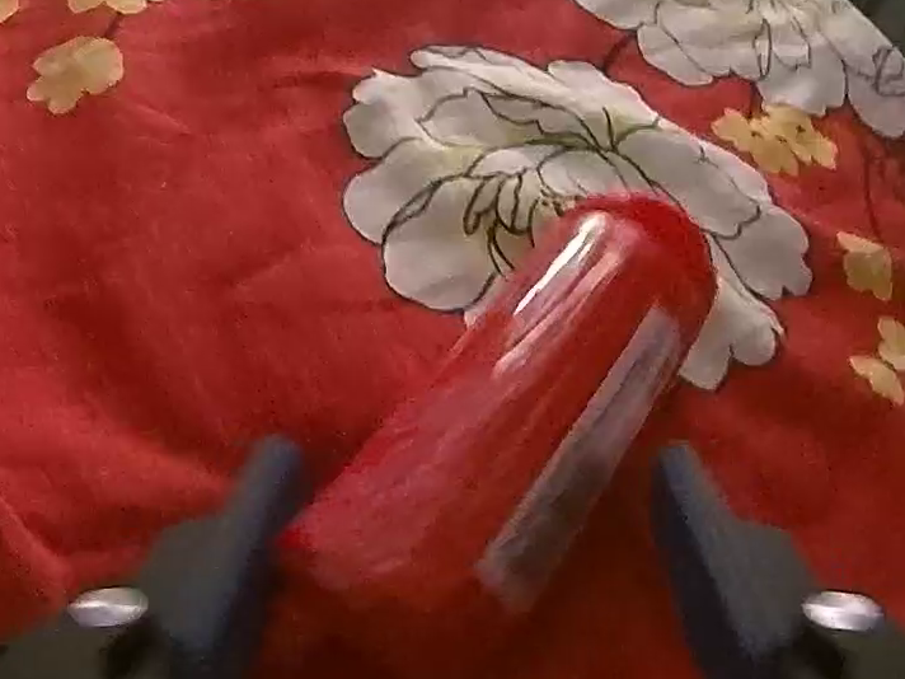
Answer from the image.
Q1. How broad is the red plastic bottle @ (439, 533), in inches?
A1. 1.2 in

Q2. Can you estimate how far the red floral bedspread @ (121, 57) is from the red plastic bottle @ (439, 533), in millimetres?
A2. 124 mm

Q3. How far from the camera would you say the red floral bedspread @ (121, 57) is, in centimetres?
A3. 15.5 cm

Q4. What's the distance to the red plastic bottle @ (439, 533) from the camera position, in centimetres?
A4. 9.6 cm

